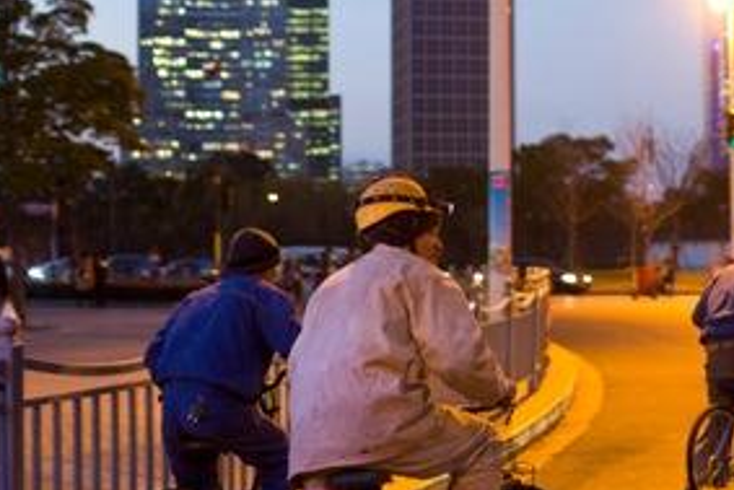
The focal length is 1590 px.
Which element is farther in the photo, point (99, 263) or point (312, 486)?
point (99, 263)

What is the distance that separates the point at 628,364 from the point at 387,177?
1703 centimetres

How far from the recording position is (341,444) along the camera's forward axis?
5349 millimetres

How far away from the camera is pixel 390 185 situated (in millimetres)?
5706

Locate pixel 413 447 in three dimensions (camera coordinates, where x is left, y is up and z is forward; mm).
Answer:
(-159, -689, 5424)

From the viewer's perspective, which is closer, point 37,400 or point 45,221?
point 37,400

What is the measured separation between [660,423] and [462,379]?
33.0ft

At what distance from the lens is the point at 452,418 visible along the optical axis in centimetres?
567

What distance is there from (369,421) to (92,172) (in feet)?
91.7

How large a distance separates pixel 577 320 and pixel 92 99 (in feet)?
38.3

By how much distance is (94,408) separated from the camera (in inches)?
303

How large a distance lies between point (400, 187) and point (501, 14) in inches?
543

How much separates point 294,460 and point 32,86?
90.5 ft

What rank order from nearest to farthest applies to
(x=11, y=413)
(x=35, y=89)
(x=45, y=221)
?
(x=11, y=413) < (x=35, y=89) < (x=45, y=221)

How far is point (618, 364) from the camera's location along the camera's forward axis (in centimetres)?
2252

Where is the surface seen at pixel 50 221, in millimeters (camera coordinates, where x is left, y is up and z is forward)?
(8094, 597, 40845)

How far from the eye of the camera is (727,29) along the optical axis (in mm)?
36502

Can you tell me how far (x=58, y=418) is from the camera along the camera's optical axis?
733 centimetres

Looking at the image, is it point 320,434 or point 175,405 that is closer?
point 320,434

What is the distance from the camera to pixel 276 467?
7.21 metres

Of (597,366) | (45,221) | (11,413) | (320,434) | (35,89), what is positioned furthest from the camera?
(45,221)

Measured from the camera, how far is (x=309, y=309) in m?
5.55

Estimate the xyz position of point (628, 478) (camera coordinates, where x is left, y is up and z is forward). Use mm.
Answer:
(-1920, -1711, 11651)
